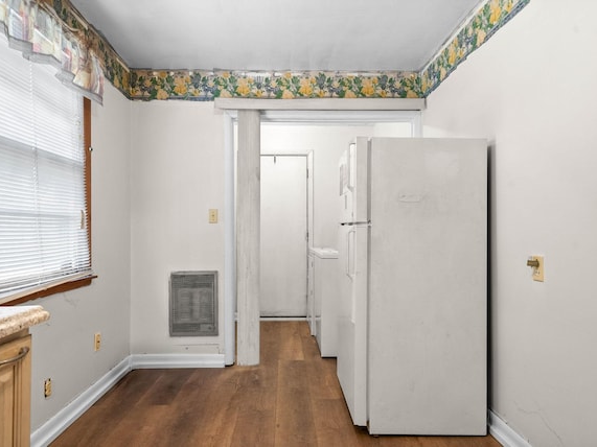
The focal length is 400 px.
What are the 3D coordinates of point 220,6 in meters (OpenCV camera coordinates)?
(-0.45, -1.23, 2.26)

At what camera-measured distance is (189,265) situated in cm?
322

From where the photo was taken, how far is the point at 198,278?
3.20m

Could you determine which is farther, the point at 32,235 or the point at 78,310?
the point at 78,310

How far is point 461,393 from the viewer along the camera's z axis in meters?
2.12

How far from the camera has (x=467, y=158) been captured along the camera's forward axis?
2.15 m

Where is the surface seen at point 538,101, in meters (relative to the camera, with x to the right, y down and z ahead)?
(1.06, -0.54, 1.80)

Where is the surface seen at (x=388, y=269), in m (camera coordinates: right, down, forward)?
(0.48, 0.25, 2.15)

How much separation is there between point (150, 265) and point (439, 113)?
98.2 inches

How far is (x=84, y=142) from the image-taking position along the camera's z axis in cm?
241

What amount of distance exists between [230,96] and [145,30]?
32.9 inches

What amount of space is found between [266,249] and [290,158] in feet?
3.73

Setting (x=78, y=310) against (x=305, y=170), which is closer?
(x=78, y=310)

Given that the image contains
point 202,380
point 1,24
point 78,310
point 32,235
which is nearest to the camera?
point 1,24

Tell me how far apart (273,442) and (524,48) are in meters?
2.28

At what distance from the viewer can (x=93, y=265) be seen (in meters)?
2.52

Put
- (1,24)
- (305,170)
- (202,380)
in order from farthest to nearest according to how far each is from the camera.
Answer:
(305,170) → (202,380) → (1,24)

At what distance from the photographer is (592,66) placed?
4.94ft

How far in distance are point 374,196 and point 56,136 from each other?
1.74 m

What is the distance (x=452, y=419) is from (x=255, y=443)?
3.39 ft

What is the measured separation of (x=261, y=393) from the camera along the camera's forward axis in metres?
2.68

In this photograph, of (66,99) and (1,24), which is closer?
(1,24)

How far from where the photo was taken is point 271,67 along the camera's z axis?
10.4 feet
